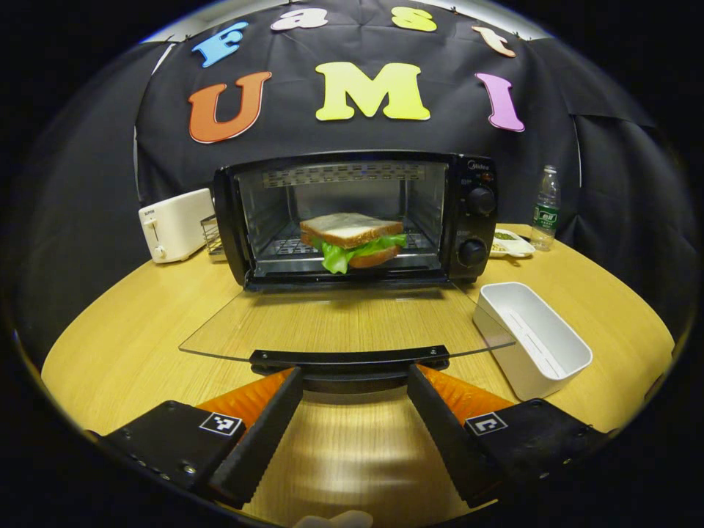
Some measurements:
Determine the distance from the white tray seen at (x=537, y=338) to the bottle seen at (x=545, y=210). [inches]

Around 14.3in.

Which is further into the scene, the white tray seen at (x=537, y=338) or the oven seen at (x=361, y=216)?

It's the oven.

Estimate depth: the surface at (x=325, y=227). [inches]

11.7in, roughly.

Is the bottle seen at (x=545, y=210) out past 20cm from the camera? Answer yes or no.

Yes

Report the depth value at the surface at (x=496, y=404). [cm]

About 7.7cm.

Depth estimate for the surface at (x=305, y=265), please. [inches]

12.4in or so.

